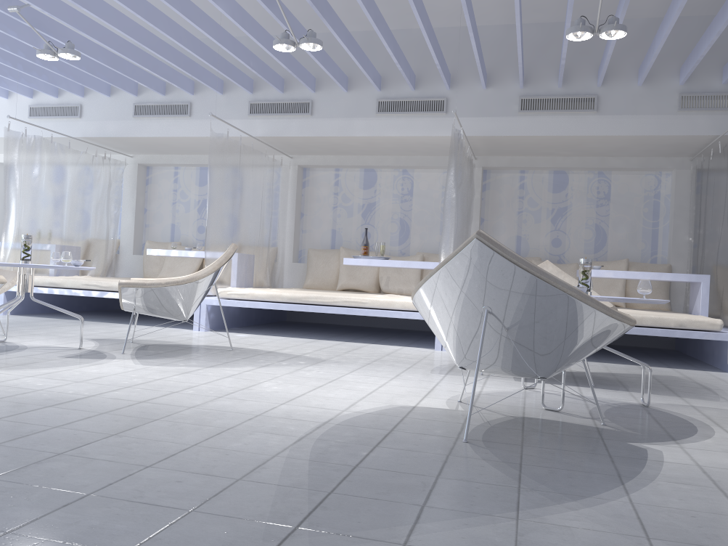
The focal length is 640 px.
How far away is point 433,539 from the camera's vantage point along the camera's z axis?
1402 mm

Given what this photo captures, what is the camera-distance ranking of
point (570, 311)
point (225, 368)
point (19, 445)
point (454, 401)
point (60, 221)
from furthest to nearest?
point (60, 221), point (225, 368), point (454, 401), point (570, 311), point (19, 445)

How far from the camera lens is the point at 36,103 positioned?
7.56 m

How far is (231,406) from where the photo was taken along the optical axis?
2.67 metres

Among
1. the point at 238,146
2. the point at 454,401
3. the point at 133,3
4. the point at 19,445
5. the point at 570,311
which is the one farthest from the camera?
the point at 238,146

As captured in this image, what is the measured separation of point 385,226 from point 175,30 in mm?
3302

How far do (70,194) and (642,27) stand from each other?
6234 millimetres

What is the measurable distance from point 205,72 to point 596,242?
179 inches

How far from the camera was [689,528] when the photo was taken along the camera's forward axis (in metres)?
1.55

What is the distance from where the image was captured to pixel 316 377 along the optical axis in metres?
3.56

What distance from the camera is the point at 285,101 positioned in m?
6.74

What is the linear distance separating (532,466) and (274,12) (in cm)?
389

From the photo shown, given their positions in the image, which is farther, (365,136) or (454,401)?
(365,136)

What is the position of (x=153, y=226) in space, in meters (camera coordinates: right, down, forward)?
(-2.77, -0.62, 8.49)

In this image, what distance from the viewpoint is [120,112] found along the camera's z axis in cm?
727

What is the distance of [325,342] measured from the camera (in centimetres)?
546

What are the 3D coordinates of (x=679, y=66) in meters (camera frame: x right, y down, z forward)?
(2.84, -1.86, 5.81)

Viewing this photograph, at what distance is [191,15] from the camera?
4.95m

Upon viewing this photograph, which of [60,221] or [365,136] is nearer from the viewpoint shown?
[365,136]

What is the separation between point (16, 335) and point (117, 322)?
1608mm

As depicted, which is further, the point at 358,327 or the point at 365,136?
the point at 358,327

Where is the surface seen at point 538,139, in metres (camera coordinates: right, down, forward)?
(1.70, -1.30, 6.27)

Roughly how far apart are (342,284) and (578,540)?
5948mm
